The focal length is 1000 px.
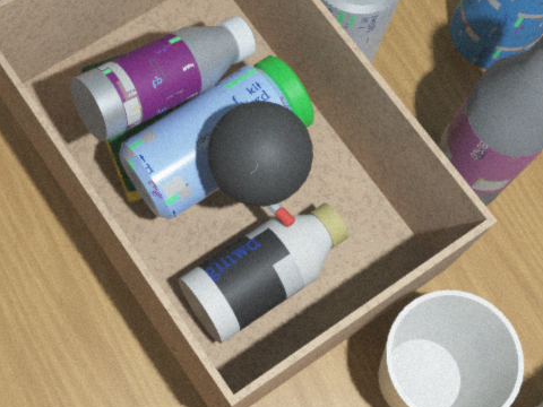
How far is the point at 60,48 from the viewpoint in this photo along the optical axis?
29.08 inches

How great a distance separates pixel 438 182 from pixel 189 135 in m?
0.165

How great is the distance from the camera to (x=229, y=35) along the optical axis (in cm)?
67.0

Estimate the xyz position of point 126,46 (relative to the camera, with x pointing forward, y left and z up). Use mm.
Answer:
(767, 113, 122)

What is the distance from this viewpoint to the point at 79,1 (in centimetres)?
69.8

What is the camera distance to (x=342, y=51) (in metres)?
0.668

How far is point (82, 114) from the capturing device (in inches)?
25.67

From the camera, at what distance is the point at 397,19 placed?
0.800 meters

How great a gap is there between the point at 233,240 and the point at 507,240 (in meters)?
0.203

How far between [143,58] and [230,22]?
73mm

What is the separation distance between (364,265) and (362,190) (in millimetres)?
57

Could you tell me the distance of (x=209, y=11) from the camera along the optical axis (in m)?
0.784

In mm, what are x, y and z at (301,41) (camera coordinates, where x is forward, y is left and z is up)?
(718, -22, 117)

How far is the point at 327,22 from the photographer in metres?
0.661
